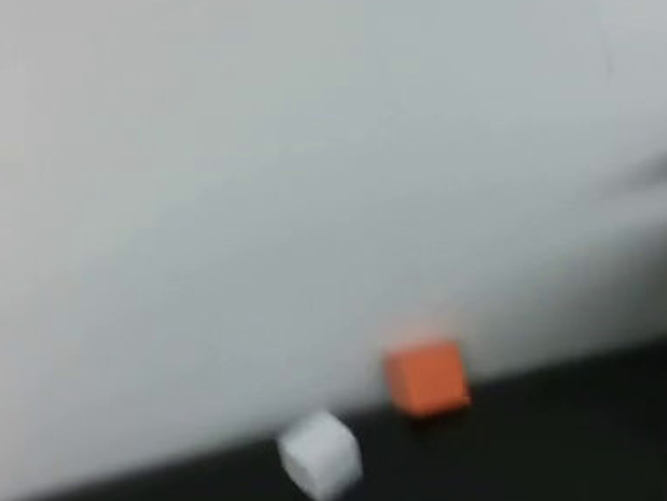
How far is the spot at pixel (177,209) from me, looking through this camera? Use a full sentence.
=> The spot at pixel (177,209) sits 52.4 centimetres from the camera.
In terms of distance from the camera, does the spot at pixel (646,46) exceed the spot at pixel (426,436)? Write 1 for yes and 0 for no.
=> 0
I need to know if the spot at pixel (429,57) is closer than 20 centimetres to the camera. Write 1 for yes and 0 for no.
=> 0
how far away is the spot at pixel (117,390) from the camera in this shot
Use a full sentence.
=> The distance from the camera to the spot at pixel (117,390) is 59.7 centimetres.
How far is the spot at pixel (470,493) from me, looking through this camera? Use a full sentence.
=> The range from the camera to the spot at pixel (470,493) is 60.3 centimetres.
